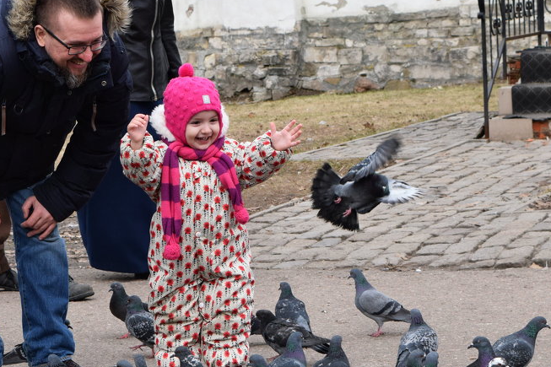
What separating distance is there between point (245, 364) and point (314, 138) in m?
8.35

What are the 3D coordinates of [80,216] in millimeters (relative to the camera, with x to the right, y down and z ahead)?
(-1124, 192, 6669)

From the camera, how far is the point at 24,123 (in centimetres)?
441

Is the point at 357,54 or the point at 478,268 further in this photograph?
the point at 357,54

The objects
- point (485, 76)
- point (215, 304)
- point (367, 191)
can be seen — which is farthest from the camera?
point (485, 76)

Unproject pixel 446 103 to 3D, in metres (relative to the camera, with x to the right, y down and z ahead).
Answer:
(2.32, -1.09, 15.95)

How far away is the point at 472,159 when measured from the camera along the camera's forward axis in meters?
10.8

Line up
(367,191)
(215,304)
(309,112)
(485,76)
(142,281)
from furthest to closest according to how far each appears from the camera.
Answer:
(309,112), (485,76), (142,281), (367,191), (215,304)

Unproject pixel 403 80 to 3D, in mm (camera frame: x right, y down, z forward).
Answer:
(2012, -1621, 18424)

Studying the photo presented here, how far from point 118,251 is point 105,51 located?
2.45 metres

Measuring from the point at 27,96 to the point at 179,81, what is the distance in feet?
2.13

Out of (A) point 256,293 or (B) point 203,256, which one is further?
(A) point 256,293

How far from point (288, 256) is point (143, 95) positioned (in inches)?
59.9

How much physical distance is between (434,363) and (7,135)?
1827mm

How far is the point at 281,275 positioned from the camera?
22.5ft

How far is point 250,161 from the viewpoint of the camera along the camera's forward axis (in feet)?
15.8

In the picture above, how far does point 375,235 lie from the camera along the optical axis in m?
7.79

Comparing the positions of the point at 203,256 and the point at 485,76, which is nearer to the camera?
the point at 203,256

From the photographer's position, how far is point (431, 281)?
21.4ft

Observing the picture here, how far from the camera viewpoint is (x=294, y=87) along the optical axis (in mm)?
18912

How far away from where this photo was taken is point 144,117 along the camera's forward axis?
15.4 ft

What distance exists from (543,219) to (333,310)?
232cm

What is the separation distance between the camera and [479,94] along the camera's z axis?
16.5m
